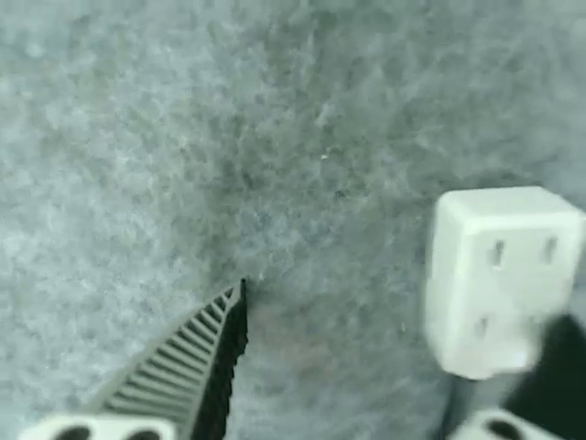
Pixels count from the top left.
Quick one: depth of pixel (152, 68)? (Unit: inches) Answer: 3.5 inches
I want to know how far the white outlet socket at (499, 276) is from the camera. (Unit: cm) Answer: 9.7 centimetres
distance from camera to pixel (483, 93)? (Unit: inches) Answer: 3.6 inches
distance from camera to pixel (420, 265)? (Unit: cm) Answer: 11.0 centimetres
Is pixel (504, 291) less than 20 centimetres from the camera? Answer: yes
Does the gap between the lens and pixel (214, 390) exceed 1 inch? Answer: yes
